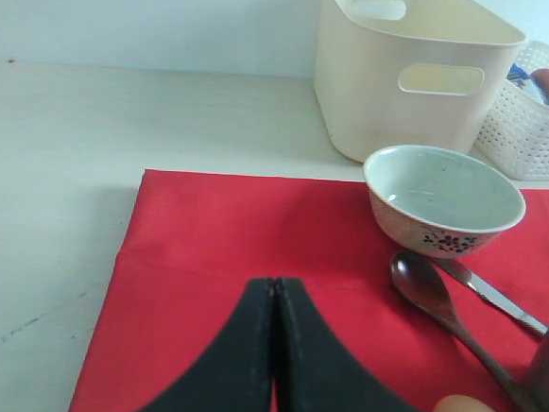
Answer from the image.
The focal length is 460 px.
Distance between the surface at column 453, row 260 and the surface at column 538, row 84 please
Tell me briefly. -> Roughly 317 mm in a straight line.
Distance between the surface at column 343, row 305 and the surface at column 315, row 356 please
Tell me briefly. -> Roughly 253 mm in a straight line.
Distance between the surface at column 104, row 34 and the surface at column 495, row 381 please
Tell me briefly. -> Roughly 596 mm in a straight line.
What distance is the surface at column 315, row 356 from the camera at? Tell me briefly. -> It's roughly 81 mm from the lens.
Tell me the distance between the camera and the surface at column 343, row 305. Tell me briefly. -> Its depth is about 328 mm.
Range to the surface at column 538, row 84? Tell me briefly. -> 559 mm.
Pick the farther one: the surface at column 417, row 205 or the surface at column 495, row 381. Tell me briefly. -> That's the surface at column 417, row 205.
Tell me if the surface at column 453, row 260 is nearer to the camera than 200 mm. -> No
